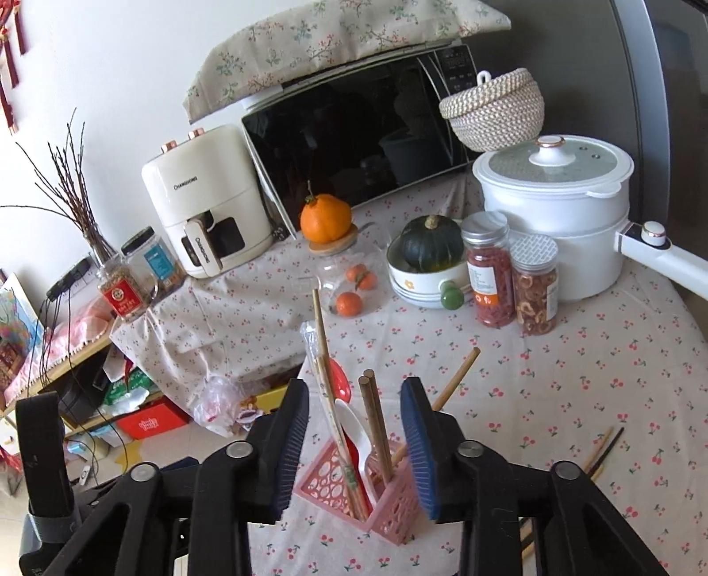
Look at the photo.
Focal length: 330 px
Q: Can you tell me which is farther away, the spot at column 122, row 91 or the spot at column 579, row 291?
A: the spot at column 122, row 91
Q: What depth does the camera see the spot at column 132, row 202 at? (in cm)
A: 76.4 cm
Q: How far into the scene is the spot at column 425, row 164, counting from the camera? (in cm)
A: 60.6 cm
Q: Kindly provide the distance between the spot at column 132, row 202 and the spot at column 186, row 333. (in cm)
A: 44.7 cm
